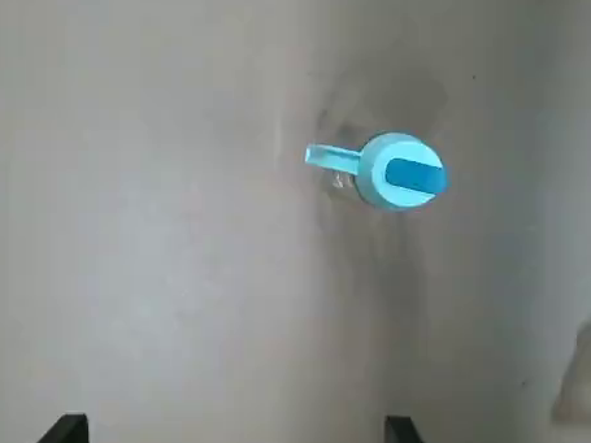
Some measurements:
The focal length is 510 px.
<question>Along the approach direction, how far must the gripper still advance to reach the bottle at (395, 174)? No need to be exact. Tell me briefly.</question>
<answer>The approach-axis offset between the TCP and the bottle at (395, 174) is 26 cm.</answer>
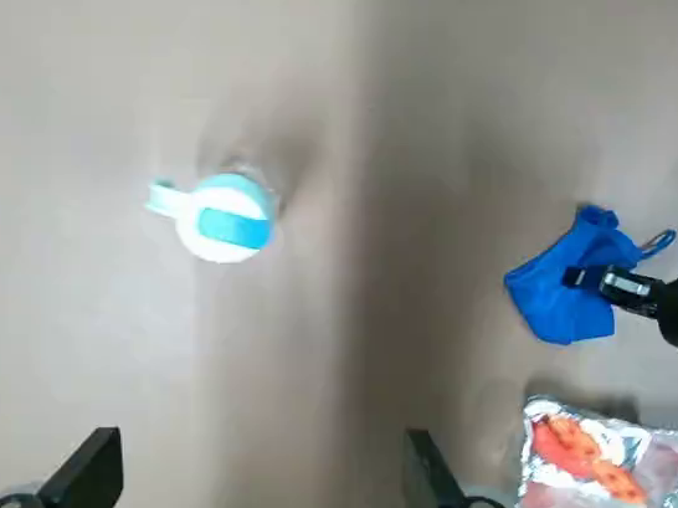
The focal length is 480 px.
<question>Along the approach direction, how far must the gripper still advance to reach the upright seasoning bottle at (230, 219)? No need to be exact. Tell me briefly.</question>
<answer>The approach-axis offset between the TCP and the upright seasoning bottle at (230, 219) is 19 cm.</answer>
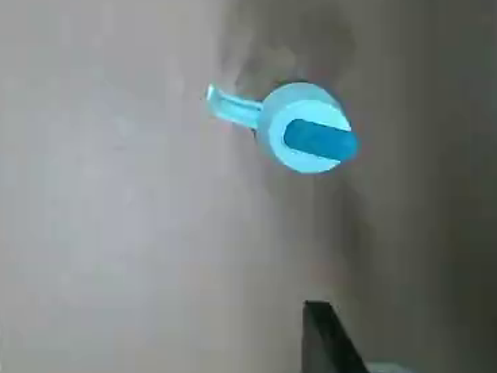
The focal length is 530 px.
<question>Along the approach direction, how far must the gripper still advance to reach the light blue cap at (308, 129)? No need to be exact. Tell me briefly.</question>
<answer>The approach-axis offset between the TCP and the light blue cap at (308, 129) is 22 cm.</answer>
